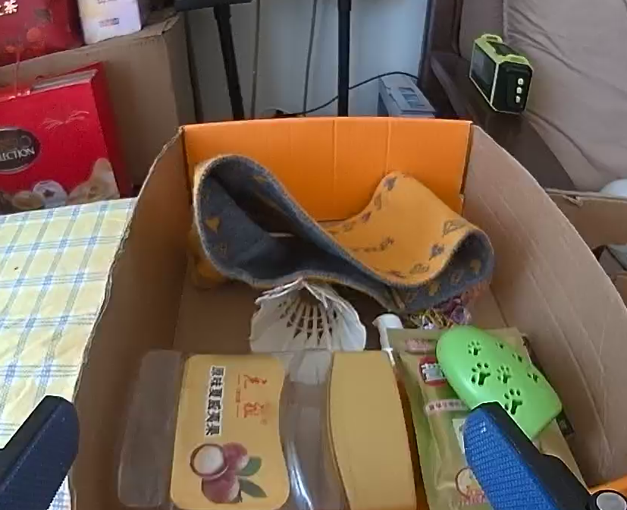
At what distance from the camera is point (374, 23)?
3.172 feet

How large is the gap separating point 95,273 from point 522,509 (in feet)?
1.146

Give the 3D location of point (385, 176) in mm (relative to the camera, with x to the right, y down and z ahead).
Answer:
(58, -63, 369)

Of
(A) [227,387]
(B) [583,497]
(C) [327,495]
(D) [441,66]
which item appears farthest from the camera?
(D) [441,66]

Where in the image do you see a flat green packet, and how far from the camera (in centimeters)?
(443, 430), 20.6 centimeters

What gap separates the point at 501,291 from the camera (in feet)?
1.064

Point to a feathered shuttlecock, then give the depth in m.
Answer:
[307,320], 0.264 m

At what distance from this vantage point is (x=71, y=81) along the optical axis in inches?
21.24

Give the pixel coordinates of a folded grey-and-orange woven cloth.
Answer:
(345, 237)

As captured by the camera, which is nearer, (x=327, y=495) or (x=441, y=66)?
(x=327, y=495)

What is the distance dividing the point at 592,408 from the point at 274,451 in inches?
6.83

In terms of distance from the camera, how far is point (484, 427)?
0.097 m

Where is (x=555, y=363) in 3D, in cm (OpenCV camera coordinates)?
(14.9, 6.5, 25.4)

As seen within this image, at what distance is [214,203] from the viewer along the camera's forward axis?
24.9cm

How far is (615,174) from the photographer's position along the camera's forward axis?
736mm

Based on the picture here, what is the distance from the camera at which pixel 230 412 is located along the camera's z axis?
19.0 cm

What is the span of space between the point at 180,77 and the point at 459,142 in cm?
56.2

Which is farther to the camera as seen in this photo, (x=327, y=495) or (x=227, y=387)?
(x=227, y=387)

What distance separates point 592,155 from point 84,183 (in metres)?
0.860

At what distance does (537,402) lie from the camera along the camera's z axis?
0.633ft

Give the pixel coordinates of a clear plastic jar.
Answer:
(261, 442)
